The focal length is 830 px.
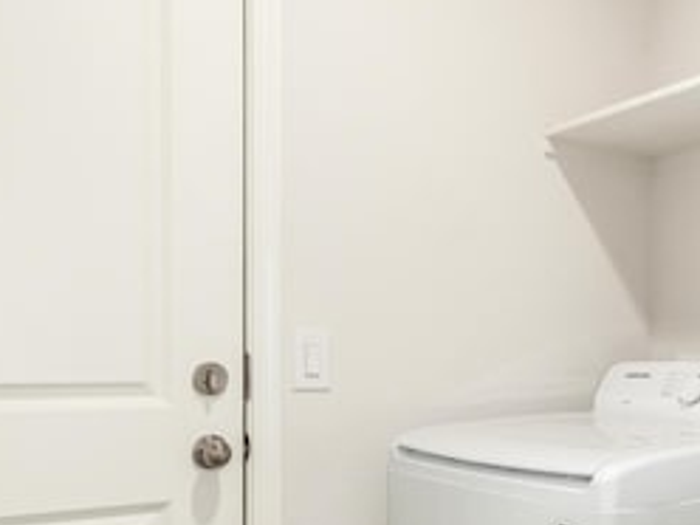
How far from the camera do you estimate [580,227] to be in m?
2.04

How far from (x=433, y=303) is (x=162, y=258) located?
0.54m

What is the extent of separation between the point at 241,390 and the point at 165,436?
154 millimetres

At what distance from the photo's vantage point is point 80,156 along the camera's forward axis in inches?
63.9

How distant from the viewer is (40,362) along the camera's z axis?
155cm

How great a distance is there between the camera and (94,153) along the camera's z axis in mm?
1631

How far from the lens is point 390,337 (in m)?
1.78

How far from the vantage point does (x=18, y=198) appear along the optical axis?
158 cm

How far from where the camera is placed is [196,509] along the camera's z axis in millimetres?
1601

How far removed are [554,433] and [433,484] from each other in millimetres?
241

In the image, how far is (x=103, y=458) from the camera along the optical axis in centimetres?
156

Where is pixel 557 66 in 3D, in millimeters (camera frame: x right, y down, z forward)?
(513, -477, 2067)

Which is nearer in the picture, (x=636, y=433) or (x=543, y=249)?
(x=636, y=433)

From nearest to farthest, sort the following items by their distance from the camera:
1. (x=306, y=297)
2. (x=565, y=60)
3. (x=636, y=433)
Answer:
(x=636, y=433) → (x=306, y=297) → (x=565, y=60)

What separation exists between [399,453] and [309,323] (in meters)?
0.31

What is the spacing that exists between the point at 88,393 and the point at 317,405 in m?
0.40

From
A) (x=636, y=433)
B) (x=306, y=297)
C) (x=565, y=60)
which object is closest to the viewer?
(x=636, y=433)

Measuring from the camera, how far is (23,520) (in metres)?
1.50

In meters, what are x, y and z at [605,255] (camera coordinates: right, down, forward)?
(0.65, -0.02, 2.07)

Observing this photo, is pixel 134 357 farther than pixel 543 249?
No

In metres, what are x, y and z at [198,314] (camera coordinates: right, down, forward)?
(-0.26, 0.11, 1.65)

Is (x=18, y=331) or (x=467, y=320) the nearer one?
(x=18, y=331)

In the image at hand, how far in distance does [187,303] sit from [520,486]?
2.39ft
